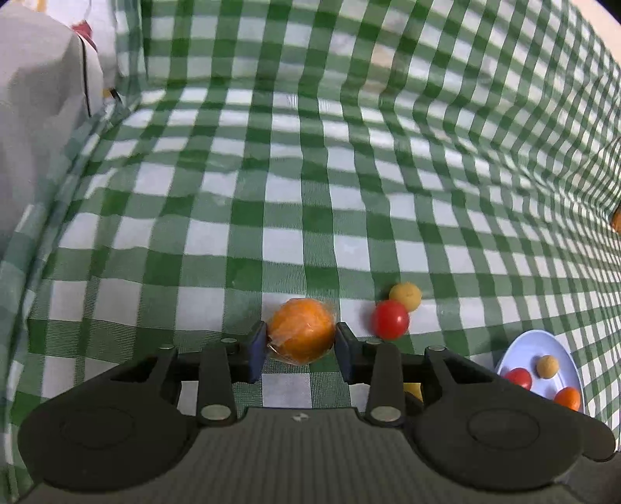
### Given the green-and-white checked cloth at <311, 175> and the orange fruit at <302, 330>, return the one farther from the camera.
The green-and-white checked cloth.

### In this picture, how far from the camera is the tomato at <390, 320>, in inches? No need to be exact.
~8 inches.

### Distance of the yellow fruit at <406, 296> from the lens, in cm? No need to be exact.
~22 centimeters.

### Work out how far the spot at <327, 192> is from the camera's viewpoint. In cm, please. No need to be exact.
~27 centimeters.

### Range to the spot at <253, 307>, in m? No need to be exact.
~0.20 meters.

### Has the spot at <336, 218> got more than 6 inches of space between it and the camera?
Yes.

